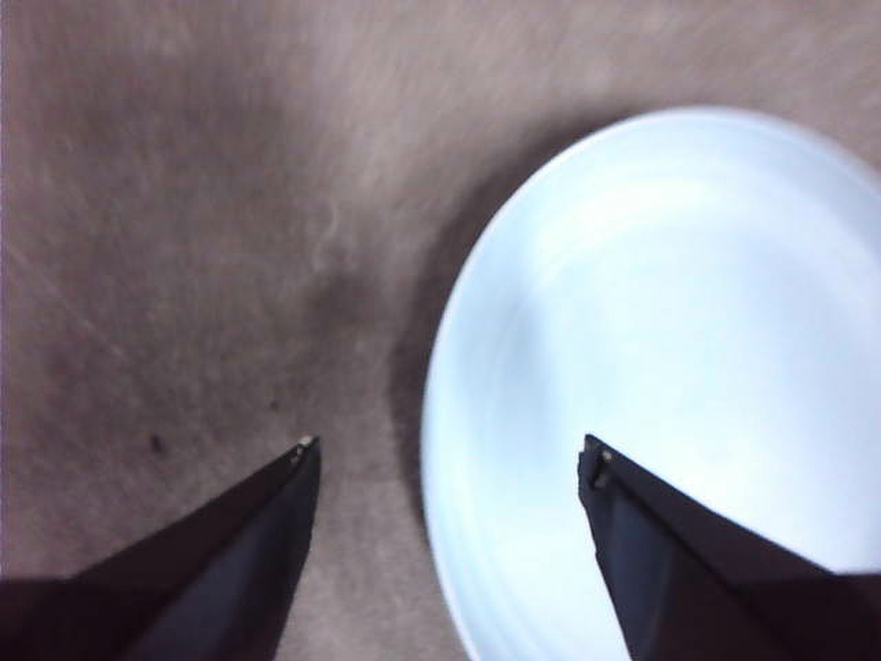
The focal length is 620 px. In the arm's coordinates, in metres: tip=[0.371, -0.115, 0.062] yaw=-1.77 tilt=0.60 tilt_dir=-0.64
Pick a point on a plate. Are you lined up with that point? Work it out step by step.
Plate: at (662, 344)
Spot straight below the gripper: (416, 474)
Error right in the image ≈ 0.085 m
Error up in the image ≈ 0.039 m
Image right, in the arm's axes = (cos(yaw), sin(yaw)) = (cos(-1.77), sin(-1.77)) = (-0.198, -0.980)
Image up, in the arm's axes = (-sin(yaw), cos(yaw)) = (0.980, -0.198)
Move = error right * image right + error up * image up = 0.085 * (-0.198, -0.980) + 0.039 * (0.980, -0.198) = (0.021, -0.091) m
Goal = tip + move = (0.371, -0.115) + (0.021, -0.091) = (0.392, -0.206) m
Distance to move = sqrt(0.021^2 + (-0.091)^2) = 0.093 m
Lined up (within 0.02 m)? 0.093 >= 0.02, so no
